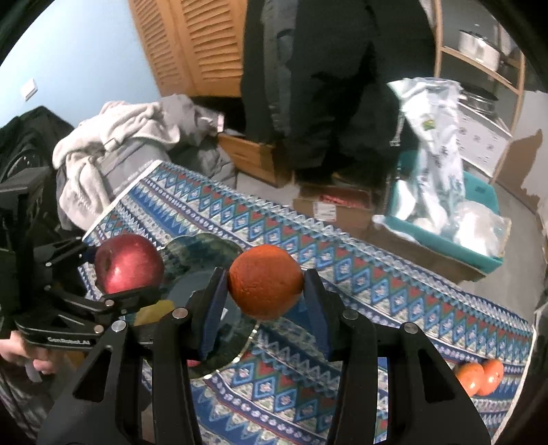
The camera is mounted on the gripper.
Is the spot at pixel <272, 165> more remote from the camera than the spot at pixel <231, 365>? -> yes
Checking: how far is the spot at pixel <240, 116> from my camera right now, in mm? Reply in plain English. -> It's about 943 mm away.
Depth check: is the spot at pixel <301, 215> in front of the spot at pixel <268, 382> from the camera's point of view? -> no
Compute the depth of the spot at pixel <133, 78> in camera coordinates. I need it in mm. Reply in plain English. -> Close to 785 mm.
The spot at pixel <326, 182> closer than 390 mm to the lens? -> no
